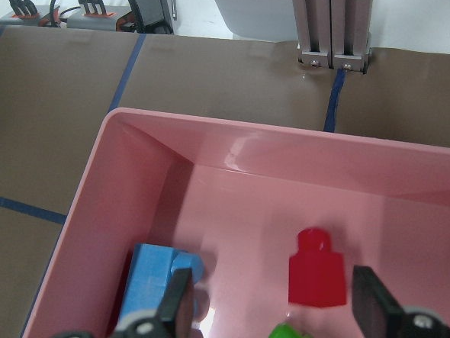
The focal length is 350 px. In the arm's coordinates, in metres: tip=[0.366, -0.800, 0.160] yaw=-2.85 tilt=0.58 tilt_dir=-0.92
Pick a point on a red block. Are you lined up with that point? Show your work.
Red block: pixel (316, 263)
Spot straight below the gripper: (301, 295)
Offset right in the picture: about 0.014 m
Offset up in the picture: about 0.023 m
Picture right, in the arm's axes = (cos(yaw), sin(yaw)) = (cos(-2.85), sin(-2.85)) = (-0.958, -0.287)
Picture up, in the arm's axes = (-sin(yaw), cos(yaw)) = (0.287, -0.958)
Move = offset right * picture right + offset up * picture up = 0.014 * (-0.958, -0.287) + 0.023 * (0.287, -0.958) = (-0.007, -0.026) m
Target = tip + move = (0.366, -0.800) + (-0.007, -0.026) = (0.359, -0.826) m
Distance to move = sqrt((-0.007)^2 + (-0.026)^2) = 0.027 m
Lined up (within 0.02 m)? 0.027 >= 0.02, so no
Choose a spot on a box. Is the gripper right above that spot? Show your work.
Box: pixel (226, 191)
Spot straight below the gripper: (301, 295)
Offset right in the picture: about -0.064 m
Offset up in the picture: about 0.096 m
Picture right, in the arm's axes = (cos(yaw), sin(yaw)) = (cos(-2.85), sin(-2.85)) = (-0.958, -0.287)
Picture up, in the arm's axes = (-sin(yaw), cos(yaw)) = (0.287, -0.958)
Move = offset right * picture right + offset up * picture up = -0.064 * (-0.958, -0.287) + 0.096 * (0.287, -0.958) = (0.089, -0.074) m
Target = tip + move = (0.366, -0.800) + (0.089, -0.074) = (0.455, -0.874) m
Distance to move = sqrt(0.089^2 + (-0.074)^2) = 0.116 m
Lined up (within 0.02 m)? 0.116 >= 0.02, so no
